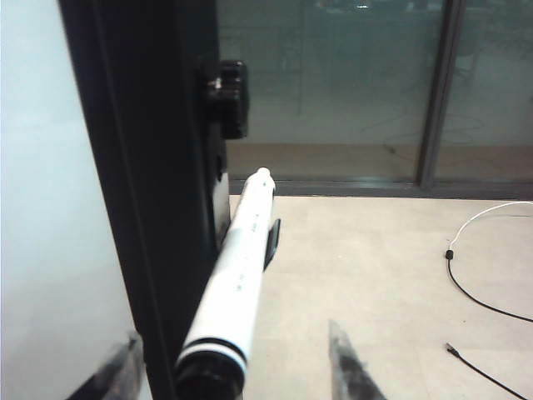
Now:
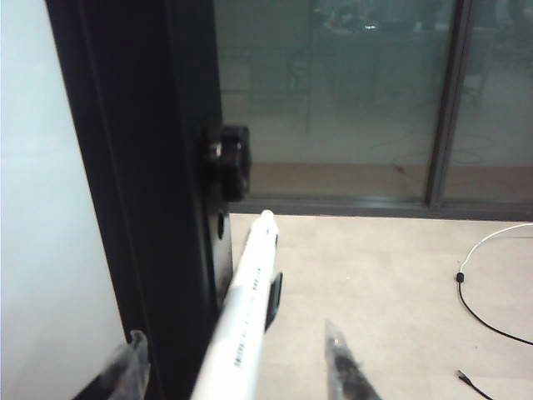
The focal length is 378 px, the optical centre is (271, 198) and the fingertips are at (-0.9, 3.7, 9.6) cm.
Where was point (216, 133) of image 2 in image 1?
[215, 70]
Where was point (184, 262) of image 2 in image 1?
[184, 201]
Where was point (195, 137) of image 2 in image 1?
[194, 71]
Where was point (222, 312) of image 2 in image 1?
[222, 250]
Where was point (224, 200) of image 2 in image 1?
[223, 139]
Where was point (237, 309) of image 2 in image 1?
[237, 246]
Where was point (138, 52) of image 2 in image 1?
out of view
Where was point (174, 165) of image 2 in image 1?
[174, 98]
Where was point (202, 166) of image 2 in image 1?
[202, 102]
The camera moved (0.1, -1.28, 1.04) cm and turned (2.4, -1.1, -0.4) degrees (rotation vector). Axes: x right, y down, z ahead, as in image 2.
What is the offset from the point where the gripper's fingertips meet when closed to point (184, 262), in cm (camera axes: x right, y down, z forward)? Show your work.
Match in image 1: (184, 201)
Lens distortion: small
With the camera's turn undone = (184, 201) rotated by (-2.4, 1.1, 0.4) degrees = (191, 216)
Shift in y = 216 - 262 = -46 px
Pixels from centre = 216 - 198 = 18 px
Depth = (focal length × move down - pixels from centre × move ahead) / shift = (378 × (-1.28) - 18 × 1.04) / (-46) = (-483.84 - 18.72) / (-46) = -502.56 / (-46) = 10.9 cm
Right of the camera = (x - centre x) × depth / focal length = (184 - 271) × 10.9 / 378 = -2.5 cm
Down from the camera = (y - centre y) × depth / focal length = (262 - 198) × 10.9 / 378 = 1.8 cm
From the fingertips = (right, down, depth) - fingertips = (-2.5, 1.8, 10.9) - (-0.9, 3.7, 9.6) = (-1.6, -1.9, 1.3) cm
Between the fingers? no
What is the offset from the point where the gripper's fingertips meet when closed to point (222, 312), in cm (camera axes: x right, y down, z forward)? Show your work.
Match in image 1: (222, 250)
Lens distortion: small
With the camera's turn undone = (222, 250) rotated by (-2.4, 1.1, 0.4) degrees = (229, 266)
Shift in y = 266 - 312 = -46 px
Pixels from centre = 266 - 198 = 68 px
Depth = (focal length × move down - pixels from centre × move ahead) / shift = (378 × (-1.28) - 68 × 1.04) / (-46) = (-483.84 - 70.72) / (-46) = -554.56 / (-46) = 12.1 cm
Right of the camera = (x - centre x) × depth / focal length = (222 - 271) × 12.1 / 378 = -1.6 cm
Down from the camera = (y - centre y) × depth / focal length = (312 - 198) × 12.1 / 378 = 3.6 cm
From the fingertips = (right, down, depth) - fingertips = (-1.6, 3.6, 12.1) - (-0.9, 3.7, 9.6) = (-0.7, -0.1, 2.5) cm
Between the fingers? no
